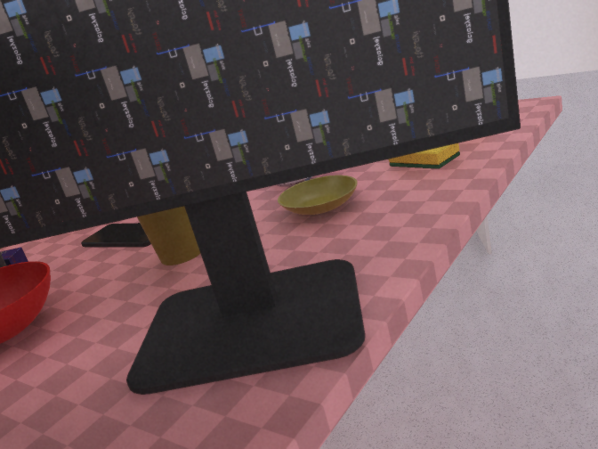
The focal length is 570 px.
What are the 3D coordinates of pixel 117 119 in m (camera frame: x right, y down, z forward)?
(-0.155, -0.089, 0.480)

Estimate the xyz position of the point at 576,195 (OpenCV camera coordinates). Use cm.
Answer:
(129.7, -13.5, 267.5)

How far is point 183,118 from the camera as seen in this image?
479 millimetres

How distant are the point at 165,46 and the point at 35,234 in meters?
0.22

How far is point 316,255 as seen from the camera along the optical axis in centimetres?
66.9

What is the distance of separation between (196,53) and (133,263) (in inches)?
16.08

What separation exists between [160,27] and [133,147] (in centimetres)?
10.4

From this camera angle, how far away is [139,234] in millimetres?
865

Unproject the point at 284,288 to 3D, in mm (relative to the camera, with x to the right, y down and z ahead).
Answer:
(-16, 67, 592)

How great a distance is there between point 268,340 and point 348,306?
81 mm

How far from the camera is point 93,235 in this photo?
91.5cm

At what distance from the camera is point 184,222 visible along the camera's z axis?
725 millimetres

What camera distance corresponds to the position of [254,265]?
54.3cm

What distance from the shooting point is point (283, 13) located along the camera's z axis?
44.6cm

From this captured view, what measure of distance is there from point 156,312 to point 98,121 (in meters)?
0.24

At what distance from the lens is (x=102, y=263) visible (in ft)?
2.67

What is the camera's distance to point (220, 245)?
535 millimetres

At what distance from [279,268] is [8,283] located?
0.37m
